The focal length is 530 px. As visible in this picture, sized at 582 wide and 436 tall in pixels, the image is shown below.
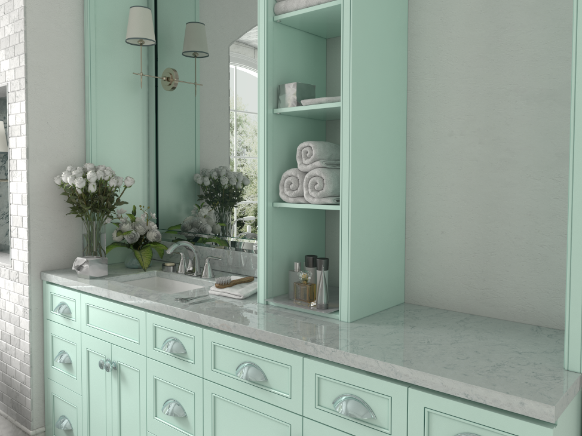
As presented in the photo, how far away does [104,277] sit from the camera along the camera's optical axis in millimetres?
2986

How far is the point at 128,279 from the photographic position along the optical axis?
121 inches

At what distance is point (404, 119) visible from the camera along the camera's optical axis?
2327 mm

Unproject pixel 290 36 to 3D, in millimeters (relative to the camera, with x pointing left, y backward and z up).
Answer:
(4, -2392, 832)

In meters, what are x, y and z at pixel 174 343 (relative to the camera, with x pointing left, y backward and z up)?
(0.51, -2.32, -0.55)

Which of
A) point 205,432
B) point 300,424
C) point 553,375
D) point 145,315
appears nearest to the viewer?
point 553,375

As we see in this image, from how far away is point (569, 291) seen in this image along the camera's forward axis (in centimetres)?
156

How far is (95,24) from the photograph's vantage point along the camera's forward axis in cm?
325

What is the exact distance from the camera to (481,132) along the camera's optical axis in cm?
213

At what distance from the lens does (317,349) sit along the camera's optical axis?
5.96ft

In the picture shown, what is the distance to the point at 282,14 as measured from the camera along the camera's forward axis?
2279mm

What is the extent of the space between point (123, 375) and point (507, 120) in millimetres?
2116

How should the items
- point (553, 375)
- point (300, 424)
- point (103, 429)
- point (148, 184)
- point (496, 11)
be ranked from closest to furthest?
1. point (553, 375)
2. point (300, 424)
3. point (496, 11)
4. point (103, 429)
5. point (148, 184)

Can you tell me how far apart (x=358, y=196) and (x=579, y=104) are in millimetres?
840

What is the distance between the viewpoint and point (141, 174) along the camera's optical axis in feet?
11.7

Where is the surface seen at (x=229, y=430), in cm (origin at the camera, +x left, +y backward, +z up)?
(24, -215, -85)

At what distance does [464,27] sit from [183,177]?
1.95 meters

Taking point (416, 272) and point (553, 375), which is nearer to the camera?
point (553, 375)

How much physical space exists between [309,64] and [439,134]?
714 mm

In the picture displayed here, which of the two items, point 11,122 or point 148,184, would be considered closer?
point 11,122

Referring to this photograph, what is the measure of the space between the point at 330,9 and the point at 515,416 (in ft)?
5.30

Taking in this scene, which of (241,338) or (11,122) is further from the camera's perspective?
(11,122)

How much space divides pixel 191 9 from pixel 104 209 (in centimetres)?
134
